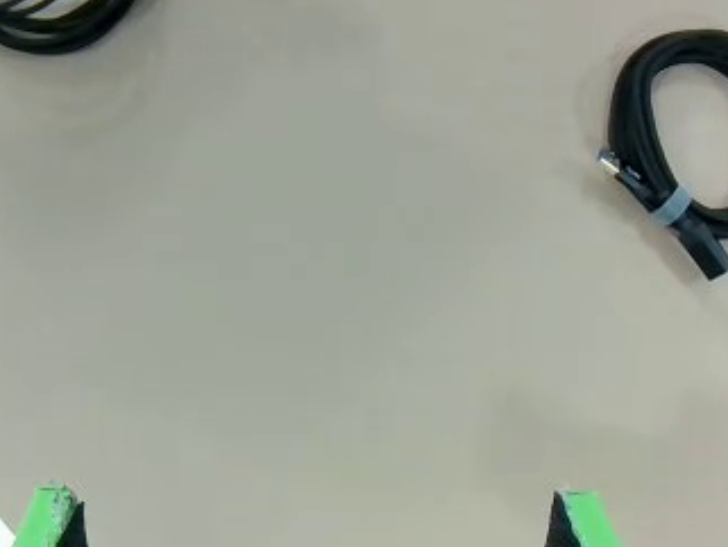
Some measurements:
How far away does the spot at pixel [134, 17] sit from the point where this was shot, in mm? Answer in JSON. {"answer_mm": 436}
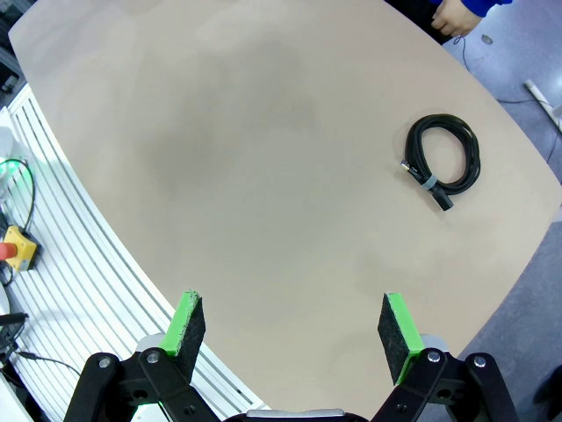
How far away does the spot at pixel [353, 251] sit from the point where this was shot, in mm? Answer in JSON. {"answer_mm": 411}
